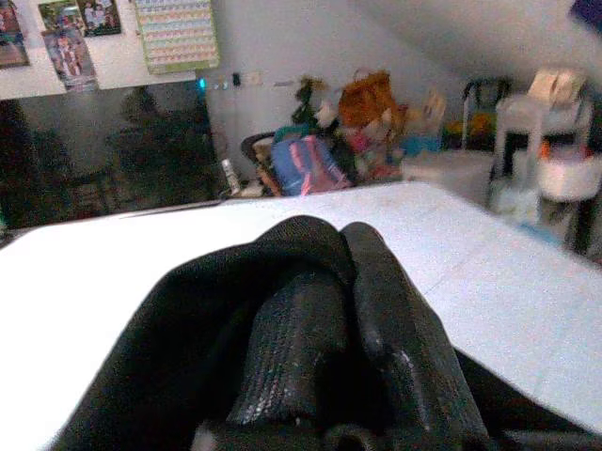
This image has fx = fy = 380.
Q: How much distance separates the camera from the spot at pixel 199,274, in m? Answer in a sentence.
A: The depth of the spot at pixel 199,274 is 0.069 m.
Q: How far into the scene is the spot at pixel 204,342, counting from the camera, in m? Answer in a sentence.
A: In this image, the depth of the spot at pixel 204,342 is roughly 0.069 m.
Q: Give me the range from the camera to the spot at pixel 499,338. In m, please. Answer in a sentence.
A: The distance between the lens and the spot at pixel 499,338 is 0.267 m.
Q: Who is nearer to the camera, the spot at pixel 35,429 or the spot at pixel 477,285? Answer in a sentence.
A: Depth-wise, of the spot at pixel 35,429 and the spot at pixel 477,285, the nearer is the spot at pixel 35,429.
Q: How far into the scene is the spot at pixel 471,270, counting from the camera, in m? Answer in a sentence.
A: The estimated depth of the spot at pixel 471,270 from the camera is 0.365 m.
